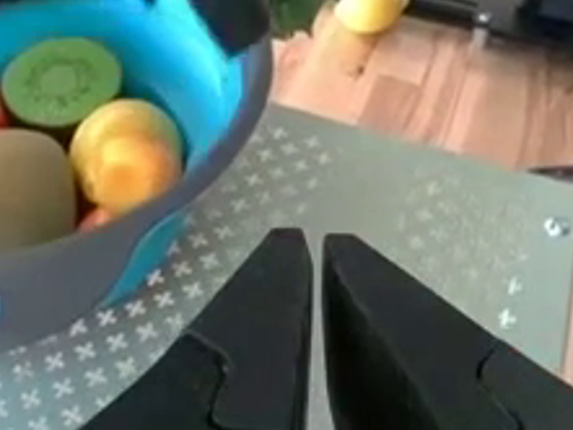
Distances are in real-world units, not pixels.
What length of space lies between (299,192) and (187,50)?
7.6 centimetres

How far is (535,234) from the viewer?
0.351m

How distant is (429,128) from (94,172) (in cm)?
36.7

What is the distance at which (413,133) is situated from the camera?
615mm

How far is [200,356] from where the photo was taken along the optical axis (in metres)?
0.073

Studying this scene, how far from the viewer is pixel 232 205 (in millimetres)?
350

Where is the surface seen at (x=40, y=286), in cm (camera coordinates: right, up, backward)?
(-6.4, -1.8, -21.7)

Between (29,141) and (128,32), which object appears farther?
(128,32)

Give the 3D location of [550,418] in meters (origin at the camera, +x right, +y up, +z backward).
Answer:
(0.019, -0.015, -0.064)

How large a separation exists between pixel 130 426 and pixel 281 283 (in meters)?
0.031

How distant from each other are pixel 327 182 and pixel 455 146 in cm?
26.9

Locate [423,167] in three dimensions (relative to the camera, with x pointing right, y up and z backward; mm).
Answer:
(59, 22, -373)

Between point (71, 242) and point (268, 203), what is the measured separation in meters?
0.137

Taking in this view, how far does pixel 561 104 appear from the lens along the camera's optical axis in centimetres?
64.8

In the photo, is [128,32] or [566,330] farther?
[128,32]

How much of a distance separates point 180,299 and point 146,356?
2.7cm

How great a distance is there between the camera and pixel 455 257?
340 mm

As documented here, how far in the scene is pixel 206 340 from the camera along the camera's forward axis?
76 mm

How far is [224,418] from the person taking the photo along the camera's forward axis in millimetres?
63

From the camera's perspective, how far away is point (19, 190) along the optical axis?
285 millimetres
